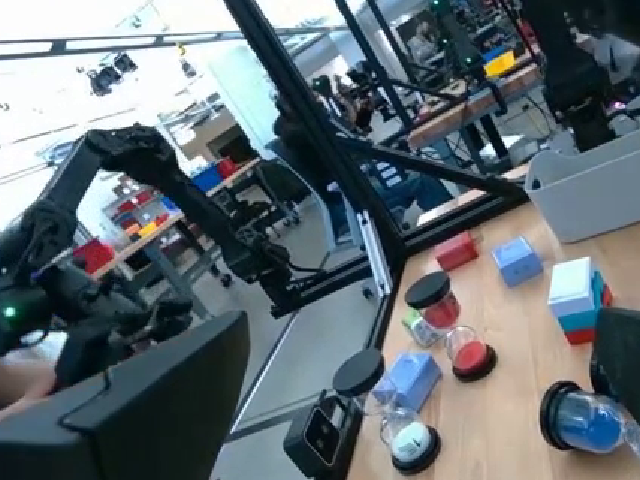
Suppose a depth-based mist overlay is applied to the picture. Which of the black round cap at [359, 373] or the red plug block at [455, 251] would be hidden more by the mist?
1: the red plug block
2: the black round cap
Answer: 1
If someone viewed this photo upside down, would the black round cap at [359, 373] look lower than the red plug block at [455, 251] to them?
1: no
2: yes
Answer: 1
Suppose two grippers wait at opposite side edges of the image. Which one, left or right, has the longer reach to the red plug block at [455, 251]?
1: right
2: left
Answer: 2
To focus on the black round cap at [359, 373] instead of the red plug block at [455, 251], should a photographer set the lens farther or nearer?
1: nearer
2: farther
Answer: 1
